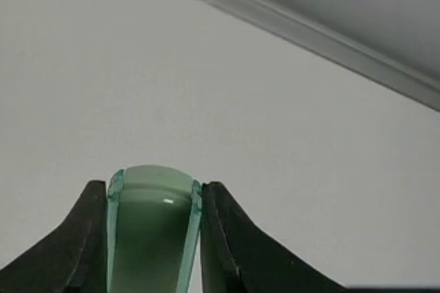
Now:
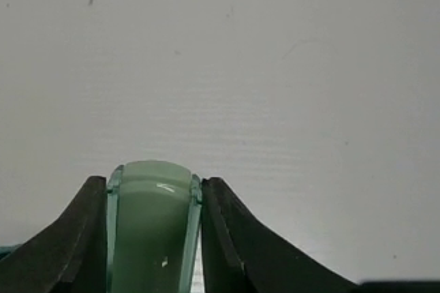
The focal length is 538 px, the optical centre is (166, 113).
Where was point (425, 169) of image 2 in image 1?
out of view
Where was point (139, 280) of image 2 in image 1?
moved
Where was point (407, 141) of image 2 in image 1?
out of view
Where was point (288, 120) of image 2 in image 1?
out of view
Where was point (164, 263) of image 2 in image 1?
moved
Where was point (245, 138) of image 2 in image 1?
out of view
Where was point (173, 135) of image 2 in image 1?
out of view
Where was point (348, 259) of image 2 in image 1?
out of view
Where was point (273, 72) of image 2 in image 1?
out of view
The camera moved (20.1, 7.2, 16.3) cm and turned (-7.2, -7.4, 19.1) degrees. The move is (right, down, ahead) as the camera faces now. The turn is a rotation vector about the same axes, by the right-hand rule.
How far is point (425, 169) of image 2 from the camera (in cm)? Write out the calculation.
In image 1: out of view, so can't triangulate
Depth ≈ 29.1 cm
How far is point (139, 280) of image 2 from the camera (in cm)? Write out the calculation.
In image 1: it moved, so can't triangulate
Depth ≈ 13.9 cm
